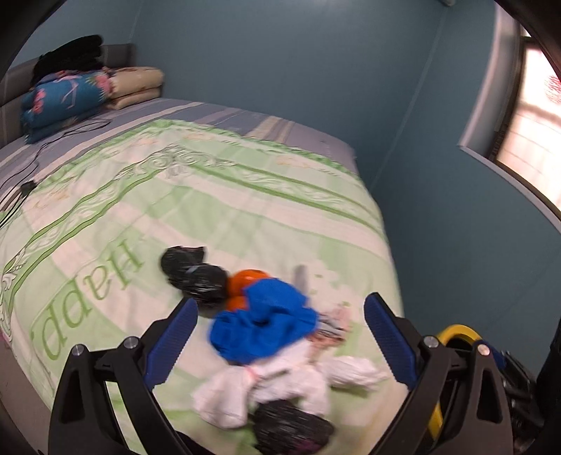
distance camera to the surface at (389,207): 128 cm
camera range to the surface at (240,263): 34 cm
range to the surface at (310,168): 66 cm
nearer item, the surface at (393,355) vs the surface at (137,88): the surface at (393,355)
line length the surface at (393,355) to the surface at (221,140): 78 cm
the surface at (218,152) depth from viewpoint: 62 cm
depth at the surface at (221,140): 70 cm
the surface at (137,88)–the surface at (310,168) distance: 158 cm
